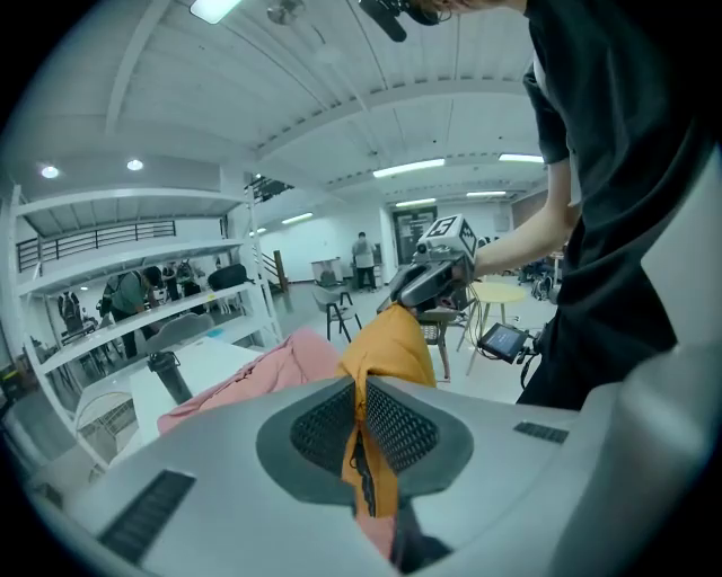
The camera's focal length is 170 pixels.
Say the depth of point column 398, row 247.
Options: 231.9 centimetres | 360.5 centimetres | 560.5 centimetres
560.5 centimetres
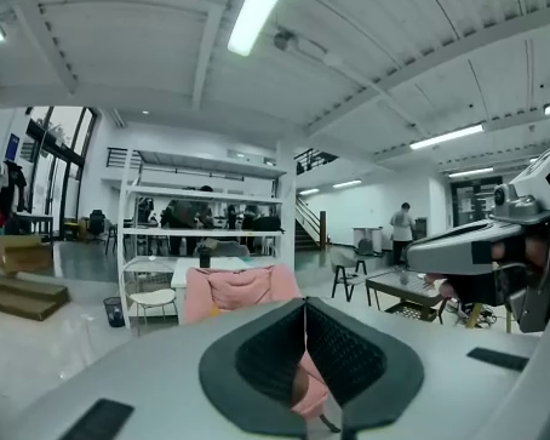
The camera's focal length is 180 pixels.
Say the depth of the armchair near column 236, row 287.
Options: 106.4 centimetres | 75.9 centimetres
106.4 centimetres
